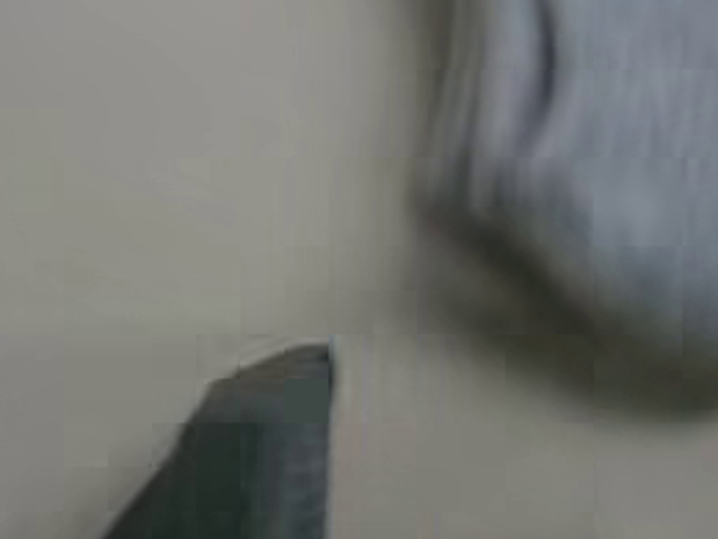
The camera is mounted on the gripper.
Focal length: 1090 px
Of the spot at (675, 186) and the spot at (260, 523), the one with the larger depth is the spot at (675, 186).
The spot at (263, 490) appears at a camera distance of 6.8 cm.
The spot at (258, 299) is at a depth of 10.3 cm.
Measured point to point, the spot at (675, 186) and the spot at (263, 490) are 7.0 cm apart.
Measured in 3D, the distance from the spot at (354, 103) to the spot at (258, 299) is 2.5 cm.
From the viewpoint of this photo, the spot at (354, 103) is 11.5 cm away.
